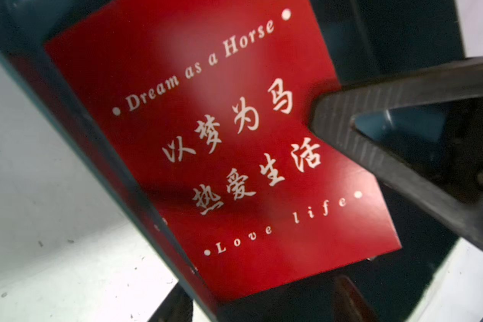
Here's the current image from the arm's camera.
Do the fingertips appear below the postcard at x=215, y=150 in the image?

Yes.

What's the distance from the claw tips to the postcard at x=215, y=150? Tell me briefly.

Estimated at 5.2 cm.

